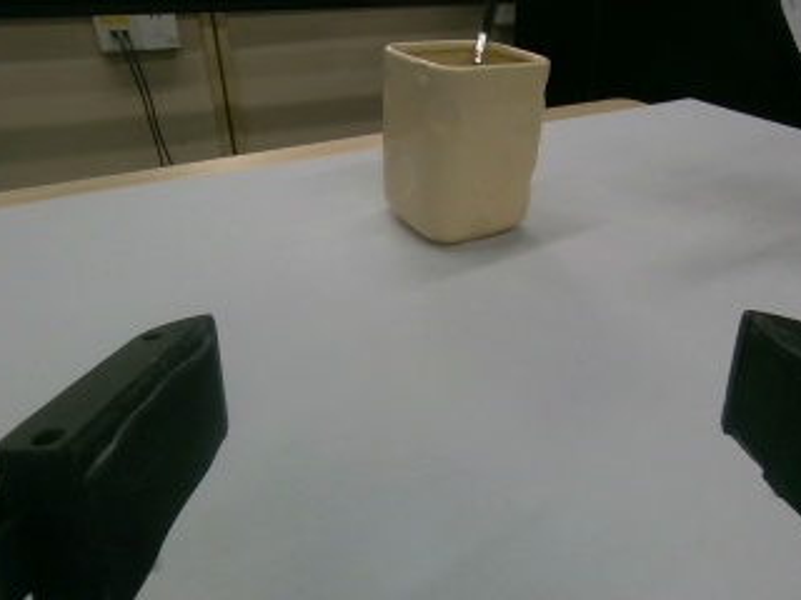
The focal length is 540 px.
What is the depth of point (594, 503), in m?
0.193
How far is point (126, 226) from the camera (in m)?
0.359
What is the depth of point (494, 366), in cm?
25.3
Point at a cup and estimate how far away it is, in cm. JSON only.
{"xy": [461, 106], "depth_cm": 29.2}
